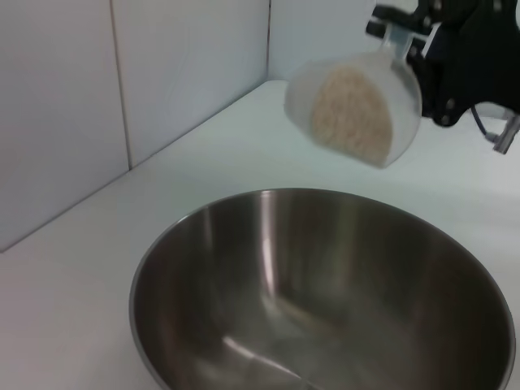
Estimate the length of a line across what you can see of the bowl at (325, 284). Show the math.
True size ≈ 21.8 cm
Opposite edges: (132, 289), (500, 289)
Apparent size = 500 - 132 = 368 px
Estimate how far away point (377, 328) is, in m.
0.382
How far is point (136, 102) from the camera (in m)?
0.579
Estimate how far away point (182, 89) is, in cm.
66.0
